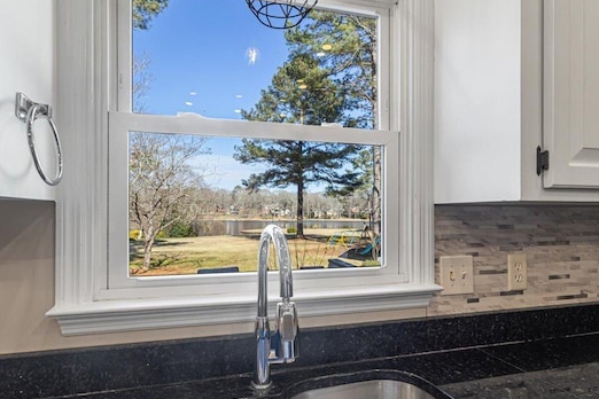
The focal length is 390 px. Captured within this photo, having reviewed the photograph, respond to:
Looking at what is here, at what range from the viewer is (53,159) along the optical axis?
0.89 m

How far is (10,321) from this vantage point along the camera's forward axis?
88 cm

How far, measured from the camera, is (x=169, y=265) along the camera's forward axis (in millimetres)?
1057

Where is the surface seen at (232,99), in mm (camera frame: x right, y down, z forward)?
(-197, -292, 1128)

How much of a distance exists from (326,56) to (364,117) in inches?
8.8

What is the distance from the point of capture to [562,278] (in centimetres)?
136

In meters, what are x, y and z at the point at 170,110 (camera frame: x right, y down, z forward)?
(-0.36, -0.25, 1.07)

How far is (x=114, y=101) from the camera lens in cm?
101

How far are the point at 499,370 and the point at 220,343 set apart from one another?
2.48 feet

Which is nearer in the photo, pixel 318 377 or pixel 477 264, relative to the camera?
pixel 318 377

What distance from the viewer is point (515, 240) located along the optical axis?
129cm

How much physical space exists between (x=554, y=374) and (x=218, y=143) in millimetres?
1105

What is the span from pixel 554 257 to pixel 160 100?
4.54 ft

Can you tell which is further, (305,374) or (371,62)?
(371,62)

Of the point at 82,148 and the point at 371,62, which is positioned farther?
the point at 371,62

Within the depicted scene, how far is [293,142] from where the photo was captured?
116cm

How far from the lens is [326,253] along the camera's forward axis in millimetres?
1193

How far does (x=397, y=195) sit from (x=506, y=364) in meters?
0.57

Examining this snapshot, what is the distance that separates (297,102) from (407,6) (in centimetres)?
46

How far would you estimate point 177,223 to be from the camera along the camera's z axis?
107 centimetres

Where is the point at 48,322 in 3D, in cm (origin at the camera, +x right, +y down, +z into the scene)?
(-60, 30, 90)
